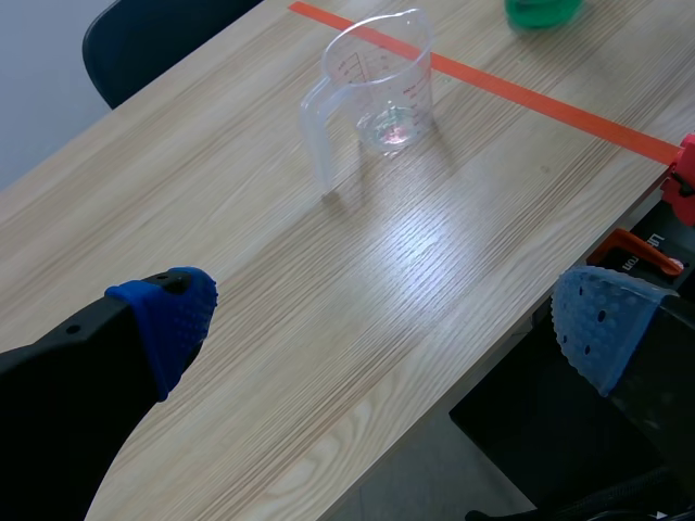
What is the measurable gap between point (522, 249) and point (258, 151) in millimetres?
288

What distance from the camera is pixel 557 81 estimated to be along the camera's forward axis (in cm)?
38.5

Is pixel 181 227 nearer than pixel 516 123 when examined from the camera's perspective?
No

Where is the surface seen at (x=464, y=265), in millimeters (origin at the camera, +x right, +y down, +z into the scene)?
(84, -3, 317)

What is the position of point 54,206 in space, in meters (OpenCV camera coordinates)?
(-0.358, -0.076, 0.510)

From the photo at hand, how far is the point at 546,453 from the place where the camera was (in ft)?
1.437

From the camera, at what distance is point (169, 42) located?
2.044ft

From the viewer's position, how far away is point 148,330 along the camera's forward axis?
84mm

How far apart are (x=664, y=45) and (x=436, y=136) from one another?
212 millimetres

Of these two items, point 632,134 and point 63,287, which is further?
point 63,287

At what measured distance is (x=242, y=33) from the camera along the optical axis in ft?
1.975

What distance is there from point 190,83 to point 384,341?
0.469 meters

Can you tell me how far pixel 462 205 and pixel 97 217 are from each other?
397mm

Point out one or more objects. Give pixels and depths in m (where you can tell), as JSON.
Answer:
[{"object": "empty clear measuring cup", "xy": [380, 87]}, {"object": "green cup", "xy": [538, 12]}, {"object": "orange-and-black clamp", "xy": [635, 251], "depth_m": 0.485}]

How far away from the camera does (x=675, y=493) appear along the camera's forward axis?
371 mm

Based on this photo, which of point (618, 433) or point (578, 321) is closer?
point (578, 321)

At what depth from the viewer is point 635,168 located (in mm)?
318

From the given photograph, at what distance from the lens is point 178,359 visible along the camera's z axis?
94mm
